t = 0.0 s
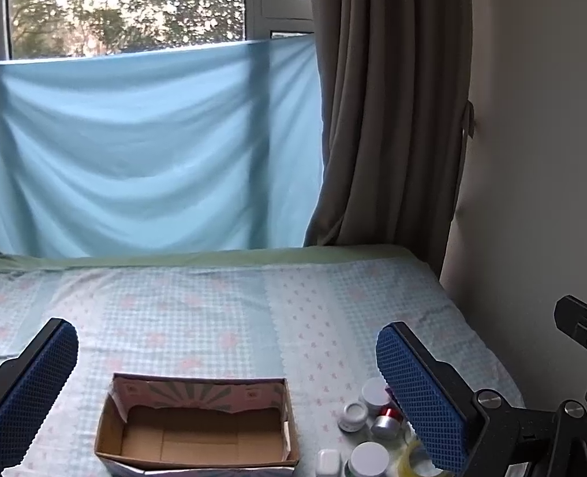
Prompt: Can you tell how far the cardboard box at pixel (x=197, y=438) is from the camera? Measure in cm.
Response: The camera's distance to the cardboard box at pixel (x=197, y=438) comes out to 54.5 centimetres.

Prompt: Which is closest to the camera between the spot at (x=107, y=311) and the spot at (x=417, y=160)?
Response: Between the spot at (x=107, y=311) and the spot at (x=417, y=160), the one more in the foreground is the spot at (x=107, y=311).

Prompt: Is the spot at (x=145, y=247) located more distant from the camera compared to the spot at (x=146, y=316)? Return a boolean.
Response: True

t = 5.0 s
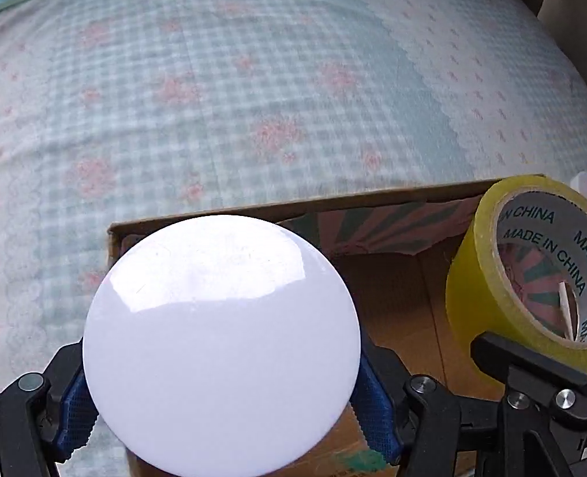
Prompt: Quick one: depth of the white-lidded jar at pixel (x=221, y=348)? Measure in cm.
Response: The white-lidded jar at pixel (x=221, y=348) is at a depth of 7.3 centimetres.

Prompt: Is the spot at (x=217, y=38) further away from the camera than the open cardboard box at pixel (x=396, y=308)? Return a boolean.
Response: True

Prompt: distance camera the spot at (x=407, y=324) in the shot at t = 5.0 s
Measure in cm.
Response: Measured from the camera, the spot at (x=407, y=324) in the shot at t = 5.0 s is 26.5 centimetres away.

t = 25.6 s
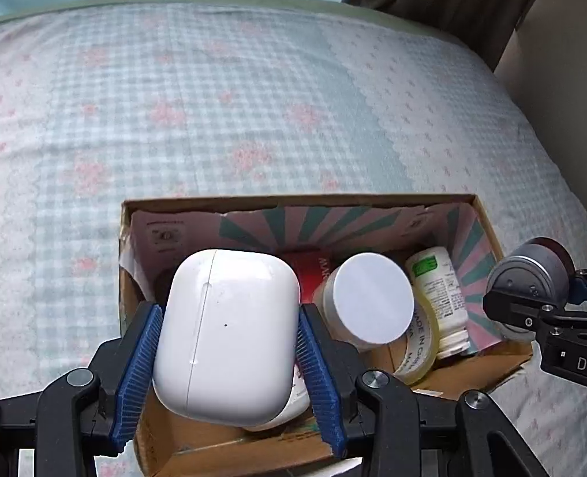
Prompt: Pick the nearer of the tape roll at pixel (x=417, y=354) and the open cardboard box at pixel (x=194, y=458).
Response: Comparing the tape roll at pixel (x=417, y=354) with the open cardboard box at pixel (x=194, y=458), the nearer to the camera is the open cardboard box.

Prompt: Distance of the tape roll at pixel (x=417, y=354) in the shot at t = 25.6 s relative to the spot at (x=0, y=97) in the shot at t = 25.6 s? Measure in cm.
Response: The tape roll at pixel (x=417, y=354) in the shot at t = 25.6 s lies at a distance from the spot at (x=0, y=97) in the shot at t = 25.6 s of about 53.9 centimetres.

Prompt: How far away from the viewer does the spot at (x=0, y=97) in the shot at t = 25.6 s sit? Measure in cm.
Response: The camera's distance to the spot at (x=0, y=97) in the shot at t = 25.6 s comes out to 29.8 centimetres.

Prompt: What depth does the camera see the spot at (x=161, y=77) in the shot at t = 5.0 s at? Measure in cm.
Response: The distance from the camera to the spot at (x=161, y=77) in the shot at t = 5.0 s is 30.8 centimetres.

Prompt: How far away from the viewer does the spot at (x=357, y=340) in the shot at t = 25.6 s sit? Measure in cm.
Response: The z-distance from the camera to the spot at (x=357, y=340) in the shot at t = 25.6 s is 22.8 centimetres.

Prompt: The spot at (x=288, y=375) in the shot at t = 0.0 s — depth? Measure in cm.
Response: From the lens, the spot at (x=288, y=375) in the shot at t = 0.0 s is about 69.3 centimetres away.

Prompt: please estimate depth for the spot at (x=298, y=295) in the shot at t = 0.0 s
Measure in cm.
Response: Seen from the camera, the spot at (x=298, y=295) in the shot at t = 0.0 s lies at a depth of 91.0 centimetres.

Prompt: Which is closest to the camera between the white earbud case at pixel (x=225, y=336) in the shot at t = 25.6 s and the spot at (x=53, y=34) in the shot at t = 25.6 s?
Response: In the depth comparison of the white earbud case at pixel (x=225, y=336) in the shot at t = 25.6 s and the spot at (x=53, y=34) in the shot at t = 25.6 s, the closer one is the white earbud case at pixel (x=225, y=336) in the shot at t = 25.6 s.

